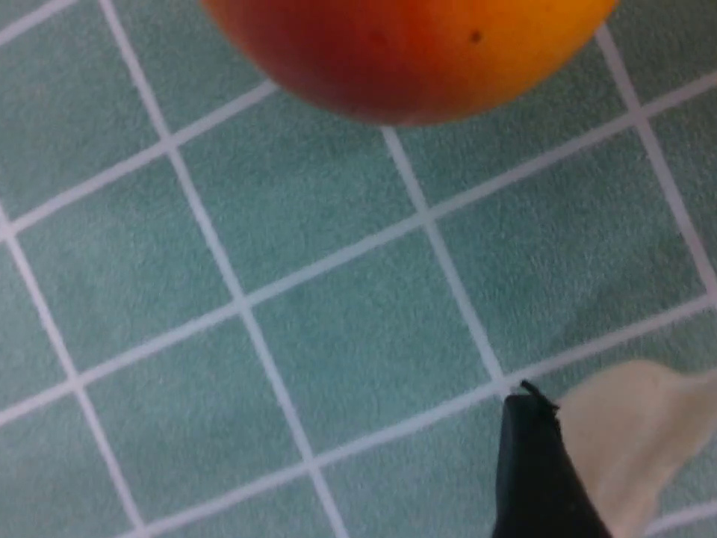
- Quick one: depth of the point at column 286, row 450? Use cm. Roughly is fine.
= 17
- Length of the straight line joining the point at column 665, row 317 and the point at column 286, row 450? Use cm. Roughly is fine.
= 9
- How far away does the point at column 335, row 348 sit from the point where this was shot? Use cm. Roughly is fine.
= 16
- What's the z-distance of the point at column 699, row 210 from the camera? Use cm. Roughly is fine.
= 14
